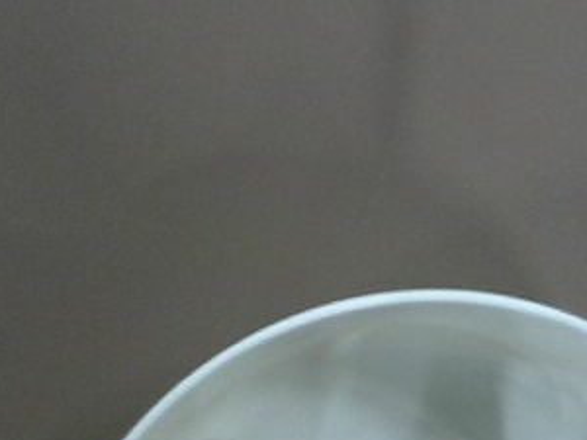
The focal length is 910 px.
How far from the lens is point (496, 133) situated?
0.604ft

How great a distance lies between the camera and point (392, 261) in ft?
0.61

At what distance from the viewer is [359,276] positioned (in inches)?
7.30

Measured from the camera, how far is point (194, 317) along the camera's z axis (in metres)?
0.19

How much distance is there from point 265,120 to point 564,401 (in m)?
0.08

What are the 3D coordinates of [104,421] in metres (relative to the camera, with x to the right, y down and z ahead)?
(-0.037, 0.040, 0.186)

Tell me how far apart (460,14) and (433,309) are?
7.0 centimetres

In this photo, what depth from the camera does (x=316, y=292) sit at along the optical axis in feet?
0.61

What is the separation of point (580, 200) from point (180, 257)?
0.269ft

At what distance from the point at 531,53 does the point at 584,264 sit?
0.04m

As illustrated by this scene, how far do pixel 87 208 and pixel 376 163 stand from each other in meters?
0.06

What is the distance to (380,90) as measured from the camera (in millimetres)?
184

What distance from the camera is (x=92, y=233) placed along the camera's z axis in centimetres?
18.5

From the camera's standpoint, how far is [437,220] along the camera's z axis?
0.18 m

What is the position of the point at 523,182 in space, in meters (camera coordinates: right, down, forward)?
(0.047, -0.008, 0.184)

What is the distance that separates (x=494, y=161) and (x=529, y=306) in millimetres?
52

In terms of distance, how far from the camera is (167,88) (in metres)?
0.18

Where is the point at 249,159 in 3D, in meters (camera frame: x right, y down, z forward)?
(-0.009, -0.012, 0.185)
